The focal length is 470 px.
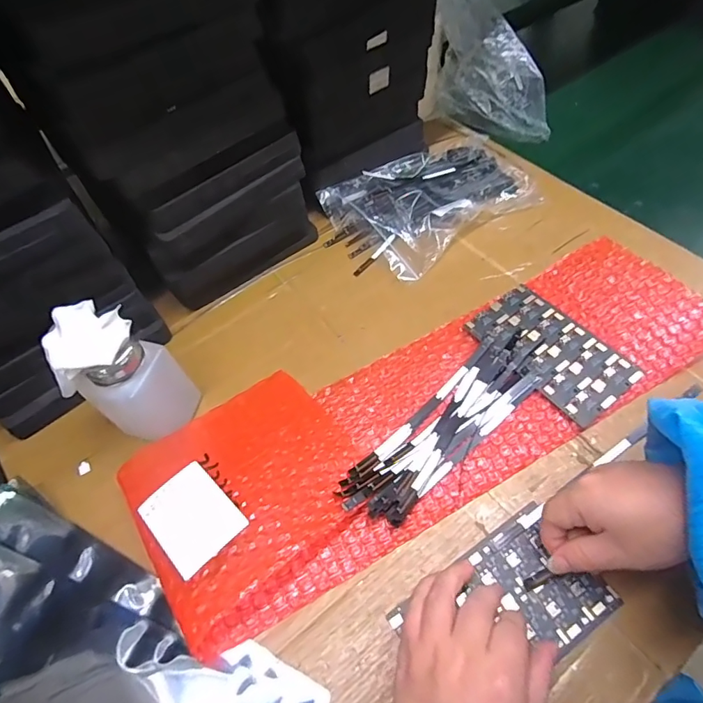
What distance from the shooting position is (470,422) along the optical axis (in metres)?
0.38

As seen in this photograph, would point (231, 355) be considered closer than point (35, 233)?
No

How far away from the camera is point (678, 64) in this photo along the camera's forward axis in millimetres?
860

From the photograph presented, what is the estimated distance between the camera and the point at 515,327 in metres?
0.41

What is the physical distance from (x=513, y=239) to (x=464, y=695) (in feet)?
1.35

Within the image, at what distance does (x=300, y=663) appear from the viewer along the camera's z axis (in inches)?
12.00

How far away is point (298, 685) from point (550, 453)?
0.24 m

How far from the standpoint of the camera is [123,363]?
0.33 meters

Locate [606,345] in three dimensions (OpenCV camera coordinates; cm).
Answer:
(22.4, -0.6, 40.3)

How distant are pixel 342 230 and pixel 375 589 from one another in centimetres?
35.4

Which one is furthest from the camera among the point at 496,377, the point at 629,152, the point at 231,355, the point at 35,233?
the point at 629,152

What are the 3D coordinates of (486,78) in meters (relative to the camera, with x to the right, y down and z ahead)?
(0.157, -0.316, 0.531)

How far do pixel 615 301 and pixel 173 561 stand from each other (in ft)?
1.36

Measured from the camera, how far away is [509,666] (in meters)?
0.24

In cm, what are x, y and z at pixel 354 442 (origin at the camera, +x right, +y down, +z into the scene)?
(0.3, 7.3, 37.4)

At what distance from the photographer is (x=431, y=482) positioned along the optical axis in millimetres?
354

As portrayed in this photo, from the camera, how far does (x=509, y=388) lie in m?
0.39

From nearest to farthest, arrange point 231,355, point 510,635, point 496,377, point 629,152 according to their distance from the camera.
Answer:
point 510,635
point 496,377
point 231,355
point 629,152

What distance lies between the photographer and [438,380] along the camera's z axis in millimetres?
402

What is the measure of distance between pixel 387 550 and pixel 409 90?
0.46 m

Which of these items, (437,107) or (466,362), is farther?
(437,107)

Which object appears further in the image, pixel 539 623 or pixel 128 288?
pixel 128 288

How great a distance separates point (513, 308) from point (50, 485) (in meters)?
0.43
